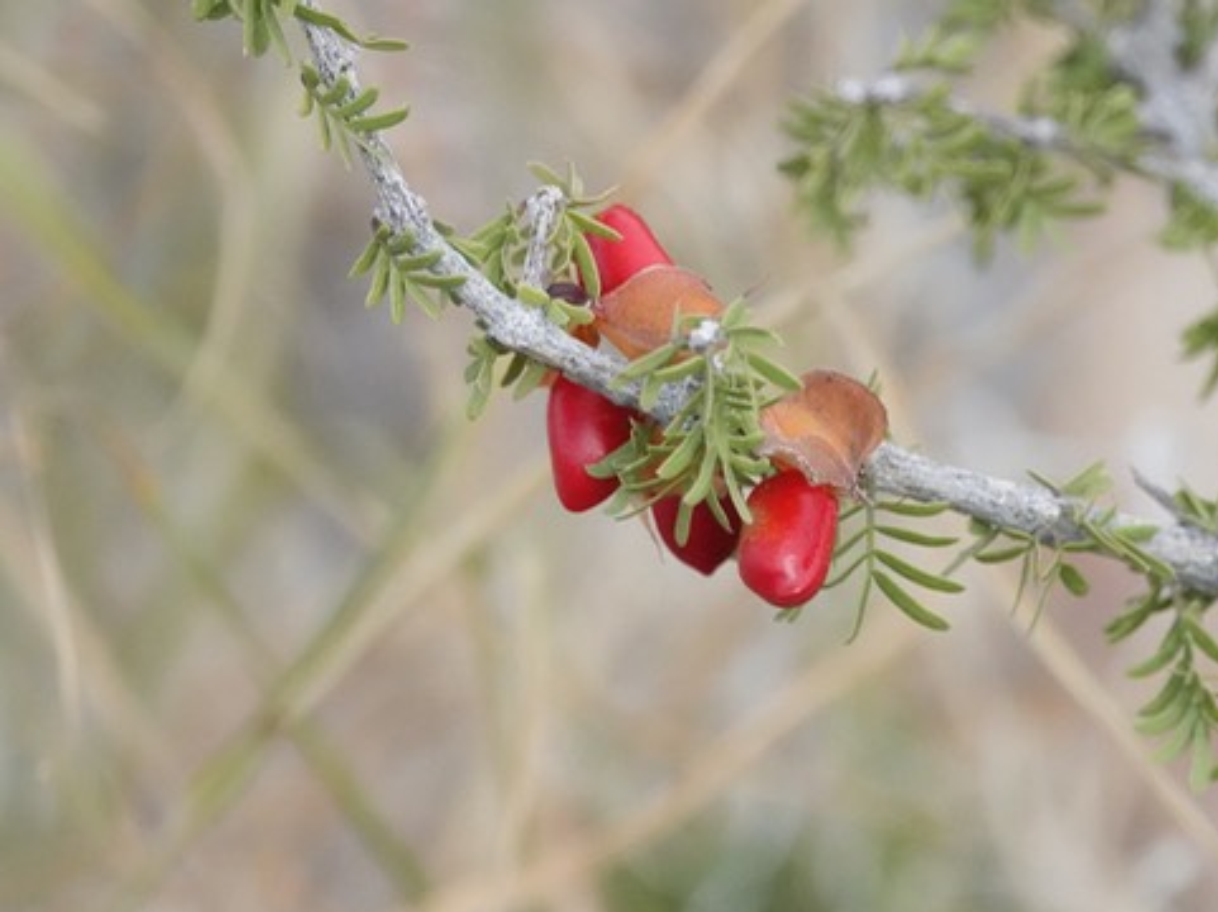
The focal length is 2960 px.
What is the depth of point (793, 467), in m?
0.23
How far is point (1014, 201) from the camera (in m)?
0.32
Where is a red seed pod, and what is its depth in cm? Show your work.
Location: (788, 538)
Edges: (778, 606), (798, 472)
Size in the image = sqrt((798 - 778)^2 + (606 - 472)^2) = 135 px
Real size: about 1.1 cm
Distance = focal length * real size / size in the image = 2960 * 1.1 / 135 = 24.1 cm
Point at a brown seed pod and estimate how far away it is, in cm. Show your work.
Location: (824, 429)
Edges: (760, 444), (885, 416)
Size in the image = sqrt((885 - 760)^2 + (444 - 416)^2) = 128 px
Real size: about 1.0 cm
Distance = focal length * real size / size in the image = 2960 * 1.0 / 128 = 23.1 cm
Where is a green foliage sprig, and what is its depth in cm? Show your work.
Location: (702, 414)
Edges: (636, 510), (745, 305)
Size in the image = sqrt((745 - 636)^2 + (510 - 305)^2) = 232 px
Real size: about 1.8 cm
Distance = focal length * real size / size in the image = 2960 * 1.8 / 232 = 23.0 cm
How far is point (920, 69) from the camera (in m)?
0.32
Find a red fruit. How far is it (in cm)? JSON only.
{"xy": [583, 442], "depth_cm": 23.4}
